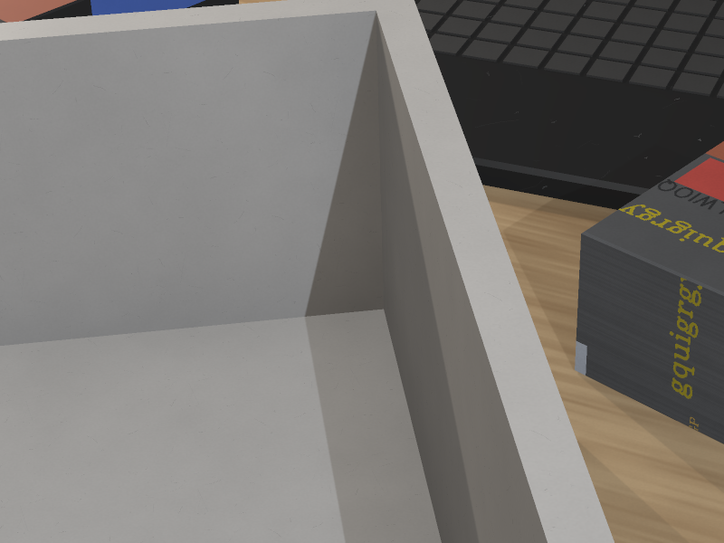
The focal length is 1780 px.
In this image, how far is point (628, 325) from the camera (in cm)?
58.0

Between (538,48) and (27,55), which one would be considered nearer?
(27,55)

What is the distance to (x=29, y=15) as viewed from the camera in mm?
681

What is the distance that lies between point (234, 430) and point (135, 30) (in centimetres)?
13.3

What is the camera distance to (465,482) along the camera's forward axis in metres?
0.469

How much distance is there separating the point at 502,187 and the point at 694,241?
0.497 feet

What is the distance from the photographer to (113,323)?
24.66 inches

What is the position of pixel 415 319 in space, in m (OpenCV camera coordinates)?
(0.017, 0.015, 0.545)

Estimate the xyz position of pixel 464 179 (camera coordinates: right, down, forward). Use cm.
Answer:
(2.8, -2.5, 48.2)

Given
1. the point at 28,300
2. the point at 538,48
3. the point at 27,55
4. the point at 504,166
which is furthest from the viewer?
the point at 538,48

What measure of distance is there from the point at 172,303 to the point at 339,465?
0.099 meters

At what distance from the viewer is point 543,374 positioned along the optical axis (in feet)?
1.335

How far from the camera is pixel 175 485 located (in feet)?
1.833

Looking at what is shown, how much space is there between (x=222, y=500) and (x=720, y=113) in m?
0.298

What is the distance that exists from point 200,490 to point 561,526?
0.214 metres

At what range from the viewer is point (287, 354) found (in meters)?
0.616

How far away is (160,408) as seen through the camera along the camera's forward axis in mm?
592

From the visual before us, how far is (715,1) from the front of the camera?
0.824 m

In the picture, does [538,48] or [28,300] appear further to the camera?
[538,48]

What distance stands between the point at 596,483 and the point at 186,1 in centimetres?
28.8

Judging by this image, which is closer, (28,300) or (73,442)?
(73,442)

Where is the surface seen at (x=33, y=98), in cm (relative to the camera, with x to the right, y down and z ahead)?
(-10.6, -5.6, 57.5)

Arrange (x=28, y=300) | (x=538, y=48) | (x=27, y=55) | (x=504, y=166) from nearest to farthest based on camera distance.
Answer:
(x=27, y=55)
(x=28, y=300)
(x=504, y=166)
(x=538, y=48)
